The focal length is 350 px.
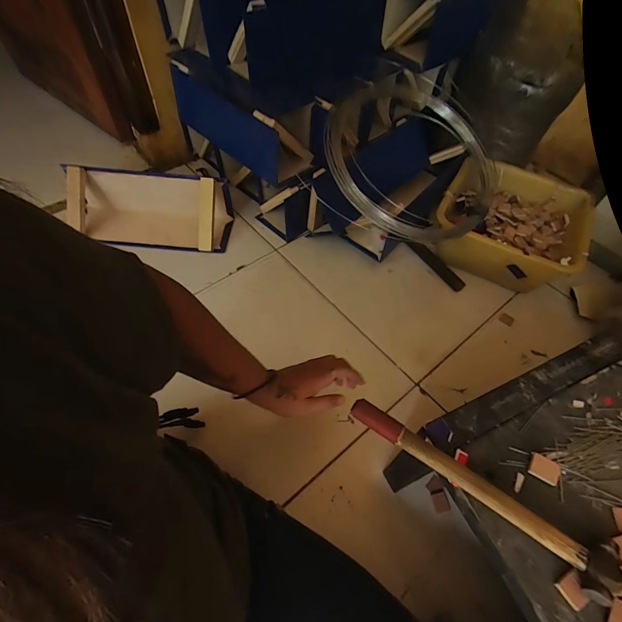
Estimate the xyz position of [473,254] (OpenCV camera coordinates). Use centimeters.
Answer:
(33.0, -11.5, 71.7)

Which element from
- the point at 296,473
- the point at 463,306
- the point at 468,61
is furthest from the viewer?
the point at 468,61

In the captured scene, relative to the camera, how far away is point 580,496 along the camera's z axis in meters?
0.326

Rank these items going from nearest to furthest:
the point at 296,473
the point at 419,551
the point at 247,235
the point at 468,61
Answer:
the point at 419,551 < the point at 296,473 < the point at 247,235 < the point at 468,61

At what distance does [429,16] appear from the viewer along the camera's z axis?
739mm

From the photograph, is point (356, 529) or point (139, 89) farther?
point (139, 89)

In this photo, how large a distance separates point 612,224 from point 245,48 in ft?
2.688

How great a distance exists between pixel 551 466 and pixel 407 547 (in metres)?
0.236

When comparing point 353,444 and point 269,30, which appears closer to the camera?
point 353,444

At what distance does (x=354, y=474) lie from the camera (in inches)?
20.39

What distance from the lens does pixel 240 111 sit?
2.144 feet

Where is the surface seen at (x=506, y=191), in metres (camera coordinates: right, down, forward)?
(0.440, -0.269, 0.797)

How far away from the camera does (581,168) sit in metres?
0.965

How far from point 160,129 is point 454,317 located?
2.553 feet

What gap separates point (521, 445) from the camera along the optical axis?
35.1 cm

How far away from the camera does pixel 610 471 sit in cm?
34.0

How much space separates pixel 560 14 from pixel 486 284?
23.22 inches

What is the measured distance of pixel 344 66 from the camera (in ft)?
2.570

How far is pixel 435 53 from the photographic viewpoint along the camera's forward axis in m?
0.768

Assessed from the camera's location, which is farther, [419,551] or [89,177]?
[89,177]

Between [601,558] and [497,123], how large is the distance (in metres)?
0.800

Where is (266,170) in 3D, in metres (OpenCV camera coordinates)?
(-0.092, -0.293, 0.739)

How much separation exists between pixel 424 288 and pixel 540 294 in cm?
24.7
